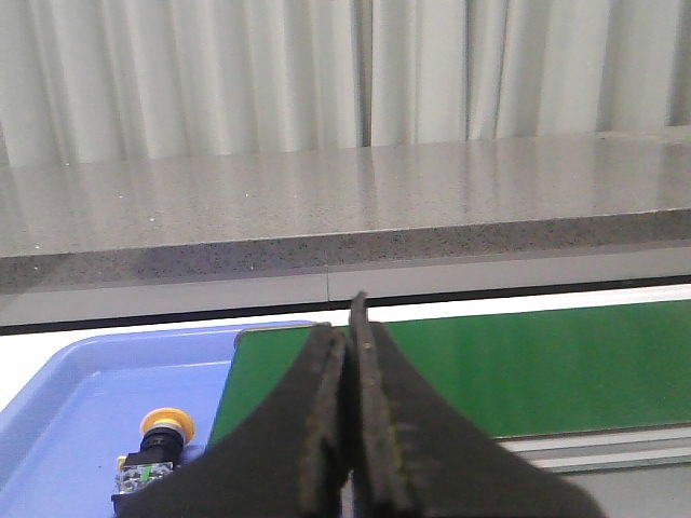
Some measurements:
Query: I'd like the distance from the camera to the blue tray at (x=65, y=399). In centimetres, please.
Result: The depth is 47.2 cm.
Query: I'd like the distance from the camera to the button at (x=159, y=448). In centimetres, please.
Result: The depth is 36.9 cm.
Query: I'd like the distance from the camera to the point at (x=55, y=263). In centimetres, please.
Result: The depth is 59.1 cm.
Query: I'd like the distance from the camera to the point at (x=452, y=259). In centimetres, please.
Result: The depth is 61.6 cm.
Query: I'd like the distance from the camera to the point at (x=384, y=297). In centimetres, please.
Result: The depth is 63.1 cm.
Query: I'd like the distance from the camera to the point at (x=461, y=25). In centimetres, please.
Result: The depth is 110.7 cm.
